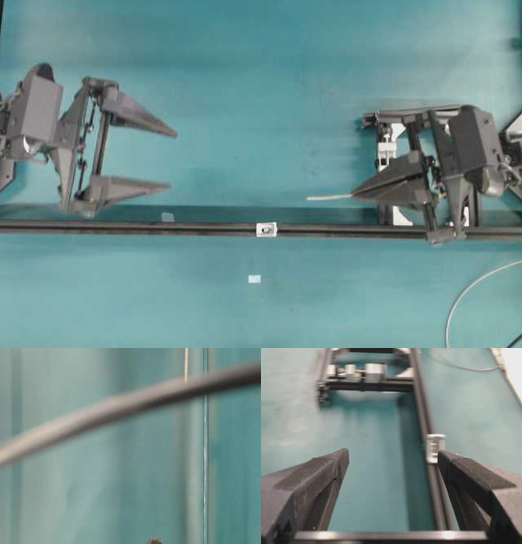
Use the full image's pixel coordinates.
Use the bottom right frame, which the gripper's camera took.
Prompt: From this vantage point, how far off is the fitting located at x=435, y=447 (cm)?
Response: 34.9 cm

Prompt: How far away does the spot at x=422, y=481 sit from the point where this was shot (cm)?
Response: 36.2 cm

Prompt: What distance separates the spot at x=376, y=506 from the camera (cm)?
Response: 33.3 cm

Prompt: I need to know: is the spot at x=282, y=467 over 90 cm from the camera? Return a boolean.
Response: false

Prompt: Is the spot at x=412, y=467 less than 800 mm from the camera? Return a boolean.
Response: true

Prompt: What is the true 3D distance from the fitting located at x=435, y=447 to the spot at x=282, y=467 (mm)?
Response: 213 mm

